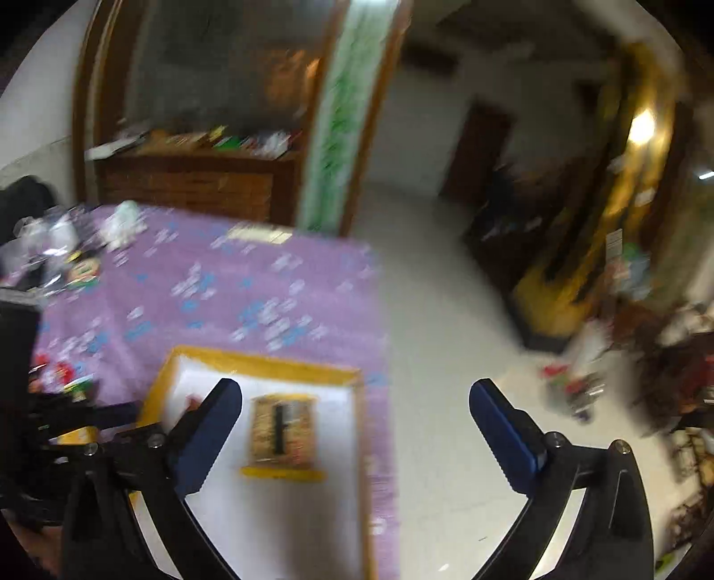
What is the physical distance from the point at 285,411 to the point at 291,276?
28.3 cm

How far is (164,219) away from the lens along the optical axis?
533mm

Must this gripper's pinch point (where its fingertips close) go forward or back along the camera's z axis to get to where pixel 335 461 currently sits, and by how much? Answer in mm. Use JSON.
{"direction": "forward", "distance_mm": 119}

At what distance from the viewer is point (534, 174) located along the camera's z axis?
239.2 cm

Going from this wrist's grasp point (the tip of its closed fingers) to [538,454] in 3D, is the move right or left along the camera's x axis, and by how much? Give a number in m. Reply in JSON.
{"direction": "right", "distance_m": 0.052}

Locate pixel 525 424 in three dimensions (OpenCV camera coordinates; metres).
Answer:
(0.057, 0.041, 0.072)

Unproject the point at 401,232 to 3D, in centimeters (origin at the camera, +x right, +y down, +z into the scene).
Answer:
(48.8, -72.6, 285.1)

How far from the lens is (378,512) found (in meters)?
0.215

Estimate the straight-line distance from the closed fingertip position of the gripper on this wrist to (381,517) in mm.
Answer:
201

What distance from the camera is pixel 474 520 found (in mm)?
788

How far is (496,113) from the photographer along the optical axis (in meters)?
3.349

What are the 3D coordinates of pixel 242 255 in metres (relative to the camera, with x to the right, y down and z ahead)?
(-0.226, -0.089, 0.507)

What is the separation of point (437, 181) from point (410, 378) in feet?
12.953

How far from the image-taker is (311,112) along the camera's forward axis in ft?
3.051

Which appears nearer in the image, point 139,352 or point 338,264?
point 139,352

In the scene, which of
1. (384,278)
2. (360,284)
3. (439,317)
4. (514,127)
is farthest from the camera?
(514,127)

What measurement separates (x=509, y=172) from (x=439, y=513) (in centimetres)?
311.2

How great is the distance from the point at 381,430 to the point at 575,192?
6.511 feet

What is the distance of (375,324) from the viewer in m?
0.450

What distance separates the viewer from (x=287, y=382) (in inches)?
12.20

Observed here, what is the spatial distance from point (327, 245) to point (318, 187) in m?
0.778

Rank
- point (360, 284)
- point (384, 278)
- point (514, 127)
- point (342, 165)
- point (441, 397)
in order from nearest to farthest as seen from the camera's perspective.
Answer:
1. point (360, 284)
2. point (342, 165)
3. point (441, 397)
4. point (384, 278)
5. point (514, 127)

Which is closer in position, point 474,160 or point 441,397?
point 441,397

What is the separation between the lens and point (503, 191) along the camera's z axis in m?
2.467

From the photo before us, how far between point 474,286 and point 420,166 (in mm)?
2791

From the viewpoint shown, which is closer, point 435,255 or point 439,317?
point 439,317

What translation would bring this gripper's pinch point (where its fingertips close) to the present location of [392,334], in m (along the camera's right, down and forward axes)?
(0.212, 0.166, 1.471)
